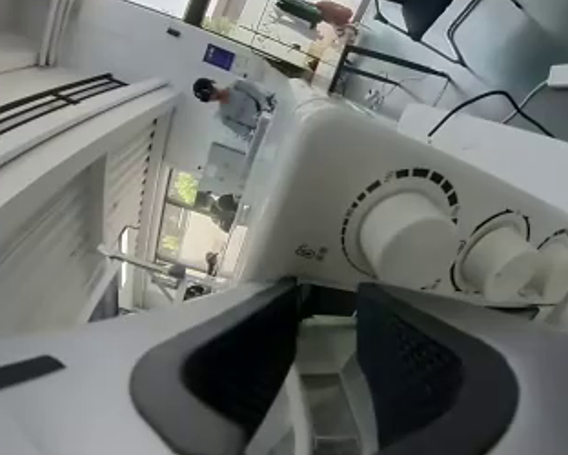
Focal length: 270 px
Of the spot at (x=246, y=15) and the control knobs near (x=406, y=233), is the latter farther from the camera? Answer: no
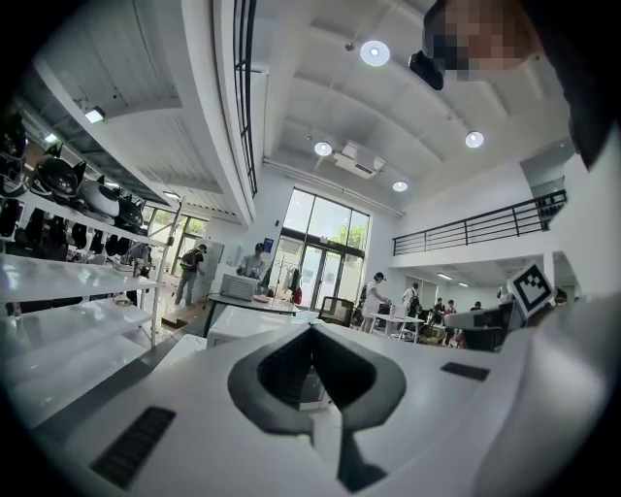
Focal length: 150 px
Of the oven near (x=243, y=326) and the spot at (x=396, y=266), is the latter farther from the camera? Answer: yes
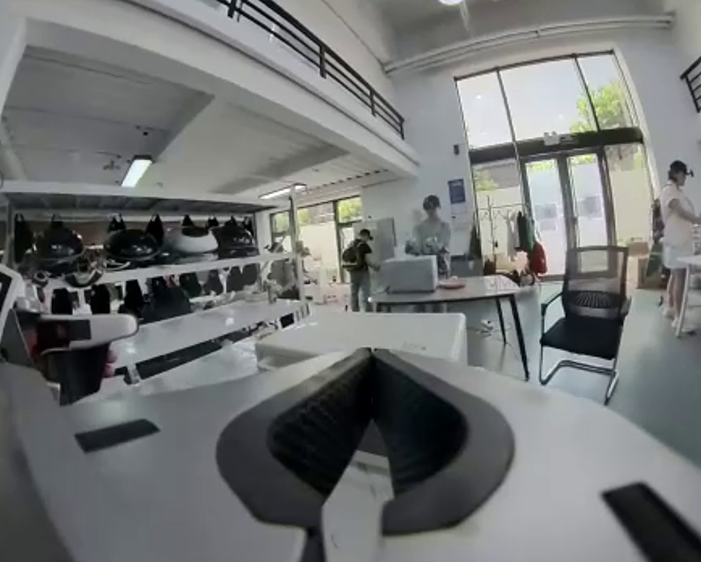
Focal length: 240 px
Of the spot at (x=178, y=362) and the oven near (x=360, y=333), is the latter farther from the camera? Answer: no
